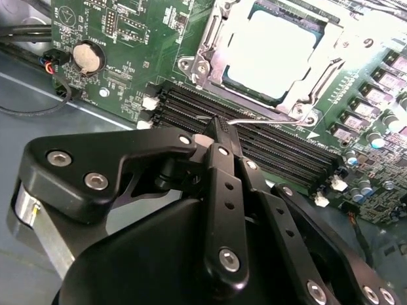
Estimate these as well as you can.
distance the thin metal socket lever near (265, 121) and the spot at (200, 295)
About 14.5 cm
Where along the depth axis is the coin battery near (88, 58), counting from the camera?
About 18.1 cm
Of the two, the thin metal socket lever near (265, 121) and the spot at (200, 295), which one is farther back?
The thin metal socket lever near (265, 121)
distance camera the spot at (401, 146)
About 18.0 cm
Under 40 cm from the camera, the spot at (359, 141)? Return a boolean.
True
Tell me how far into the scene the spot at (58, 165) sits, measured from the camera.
About 7.1 cm
